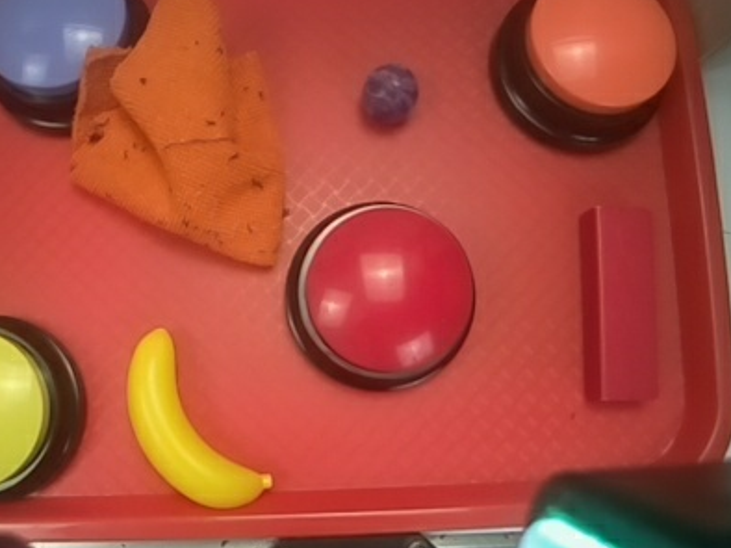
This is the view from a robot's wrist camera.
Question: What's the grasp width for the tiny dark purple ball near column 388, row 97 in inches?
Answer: 0.9 inches.

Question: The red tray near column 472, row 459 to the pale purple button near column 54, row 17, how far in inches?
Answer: 11.2 inches.

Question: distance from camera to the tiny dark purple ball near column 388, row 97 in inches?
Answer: 11.0 inches.

